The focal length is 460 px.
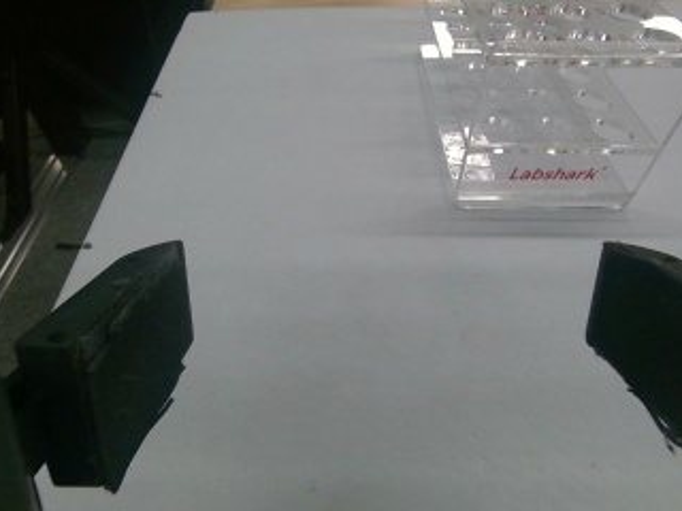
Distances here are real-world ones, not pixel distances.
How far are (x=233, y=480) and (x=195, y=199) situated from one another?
13.0cm

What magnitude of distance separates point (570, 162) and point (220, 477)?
0.18 meters

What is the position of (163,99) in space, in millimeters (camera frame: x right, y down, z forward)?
(-107, -94, 278)

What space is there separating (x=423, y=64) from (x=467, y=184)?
13.4cm

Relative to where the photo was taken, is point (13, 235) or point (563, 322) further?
point (13, 235)

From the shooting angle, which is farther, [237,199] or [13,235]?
[13,235]

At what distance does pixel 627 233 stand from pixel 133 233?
217mm

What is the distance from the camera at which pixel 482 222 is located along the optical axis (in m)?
0.21

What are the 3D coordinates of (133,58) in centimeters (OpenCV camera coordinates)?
(-54.7, -52.0, 121.2)

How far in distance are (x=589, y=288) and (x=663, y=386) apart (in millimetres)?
110

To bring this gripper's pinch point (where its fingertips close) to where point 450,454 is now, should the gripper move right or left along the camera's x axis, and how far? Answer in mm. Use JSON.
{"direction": "right", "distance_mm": 24}

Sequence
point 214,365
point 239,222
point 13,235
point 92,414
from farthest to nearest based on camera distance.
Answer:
point 13,235, point 239,222, point 214,365, point 92,414

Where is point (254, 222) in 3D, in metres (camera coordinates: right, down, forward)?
(-0.039, -0.015, 0.207)

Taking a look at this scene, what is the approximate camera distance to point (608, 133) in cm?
18.4

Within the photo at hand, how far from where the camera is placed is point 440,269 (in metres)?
0.19

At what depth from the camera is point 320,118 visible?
0.26 m

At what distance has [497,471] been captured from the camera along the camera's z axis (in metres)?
0.14

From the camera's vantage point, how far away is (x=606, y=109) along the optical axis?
0.18 meters

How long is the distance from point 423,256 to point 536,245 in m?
0.05

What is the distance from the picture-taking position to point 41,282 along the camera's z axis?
1020 mm

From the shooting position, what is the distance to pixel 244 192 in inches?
8.68

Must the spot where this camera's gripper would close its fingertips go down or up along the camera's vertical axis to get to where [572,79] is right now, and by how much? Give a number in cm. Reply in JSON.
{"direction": "up", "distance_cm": 6.9}

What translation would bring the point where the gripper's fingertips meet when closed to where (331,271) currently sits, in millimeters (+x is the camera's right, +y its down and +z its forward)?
(-14, 4, 77)

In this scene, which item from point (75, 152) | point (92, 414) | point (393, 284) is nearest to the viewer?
point (92, 414)

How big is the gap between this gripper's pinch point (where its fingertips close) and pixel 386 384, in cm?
6.1

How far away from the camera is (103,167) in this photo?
1299 mm

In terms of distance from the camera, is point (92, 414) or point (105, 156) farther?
point (105, 156)
